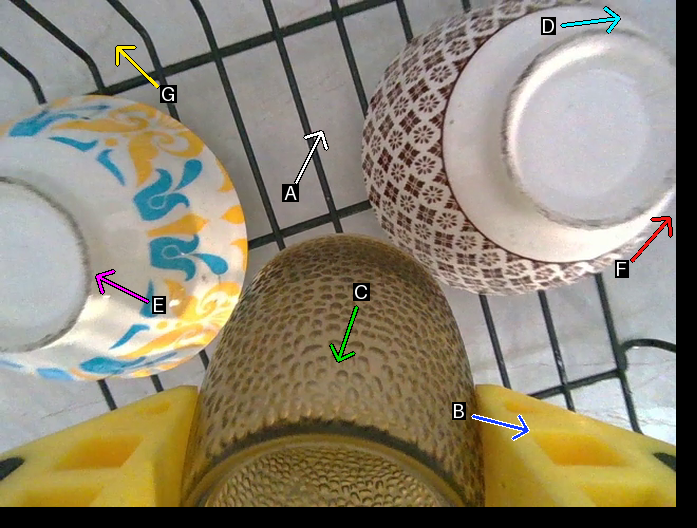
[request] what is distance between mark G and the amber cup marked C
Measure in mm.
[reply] 193
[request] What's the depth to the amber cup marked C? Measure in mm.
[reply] 73
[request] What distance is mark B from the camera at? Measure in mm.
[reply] 70
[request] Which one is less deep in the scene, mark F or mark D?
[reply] mark D
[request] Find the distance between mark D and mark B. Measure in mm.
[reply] 116
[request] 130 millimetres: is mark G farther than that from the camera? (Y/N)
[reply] Y
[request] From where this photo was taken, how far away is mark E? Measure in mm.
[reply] 124
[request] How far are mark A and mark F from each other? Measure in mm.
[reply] 173
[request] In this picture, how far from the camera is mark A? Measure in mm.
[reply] 195
